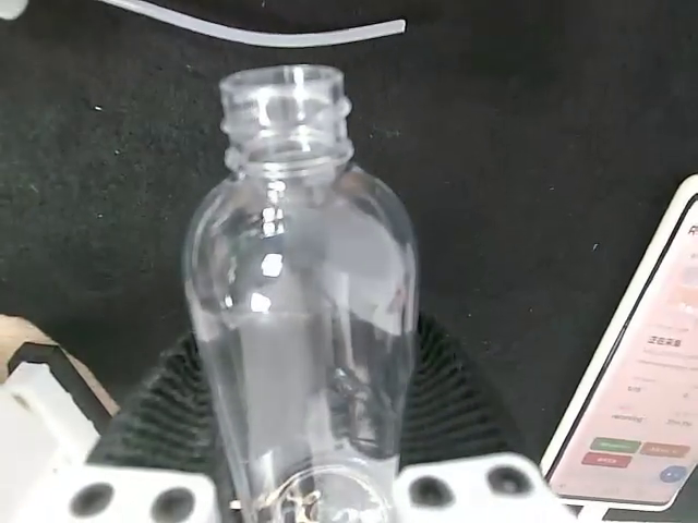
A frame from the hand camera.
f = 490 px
Please report the distance between the lens and point (441, 494). I need it in centimeters. A rough figure will do.
about 8 cm
Please identify which of point (73, 22) and point (209, 489) is nearest the camera.
point (209, 489)
Can you tell me whether point (503, 75) or point (549, 393) is closer to the camera?
point (503, 75)
What's the range from the camera to point (136, 314) (centimeters)? A rough figure will do.
about 19 cm
what's the real distance point (542, 251) to point (441, 494)
I need it in centimeters. A rough figure will do.
about 13 cm
what depth is point (542, 251) at
I need it in centimeters. A rough figure will do.
about 19 cm
